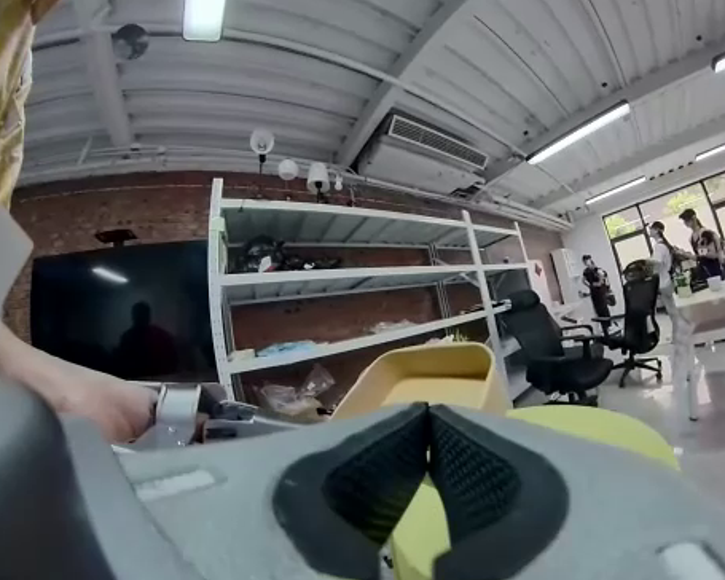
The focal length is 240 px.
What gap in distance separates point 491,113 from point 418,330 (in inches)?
94.02

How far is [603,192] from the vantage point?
3064mm

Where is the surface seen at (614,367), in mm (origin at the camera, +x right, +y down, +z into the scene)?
(2638, 875, 1639)

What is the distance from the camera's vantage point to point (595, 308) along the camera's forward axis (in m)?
3.635

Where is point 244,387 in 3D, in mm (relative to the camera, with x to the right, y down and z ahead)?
(-910, 724, 1743)

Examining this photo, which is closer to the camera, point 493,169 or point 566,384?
point 566,384

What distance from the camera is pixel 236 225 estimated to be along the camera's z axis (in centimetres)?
164.8

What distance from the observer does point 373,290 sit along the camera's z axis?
238.8cm

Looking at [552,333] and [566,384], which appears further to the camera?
[552,333]

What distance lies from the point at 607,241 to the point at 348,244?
6094mm

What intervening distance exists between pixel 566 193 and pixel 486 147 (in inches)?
97.44

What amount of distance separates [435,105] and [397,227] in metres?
1.311

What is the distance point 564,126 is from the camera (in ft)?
6.024

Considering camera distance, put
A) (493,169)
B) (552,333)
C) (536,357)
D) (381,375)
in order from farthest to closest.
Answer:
(493,169) > (552,333) > (536,357) > (381,375)

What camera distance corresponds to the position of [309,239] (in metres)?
2.126

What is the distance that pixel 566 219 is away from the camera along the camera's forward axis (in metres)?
4.568

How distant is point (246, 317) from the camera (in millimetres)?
1893

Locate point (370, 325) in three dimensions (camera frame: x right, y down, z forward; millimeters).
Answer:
(71, 345, 2326)

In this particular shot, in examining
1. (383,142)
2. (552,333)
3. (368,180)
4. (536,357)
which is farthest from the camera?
(368,180)

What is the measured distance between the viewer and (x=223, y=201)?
134.2cm

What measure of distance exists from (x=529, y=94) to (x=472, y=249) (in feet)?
5.774

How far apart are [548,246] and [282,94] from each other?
6.119m

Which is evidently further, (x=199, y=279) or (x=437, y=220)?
(x=437, y=220)
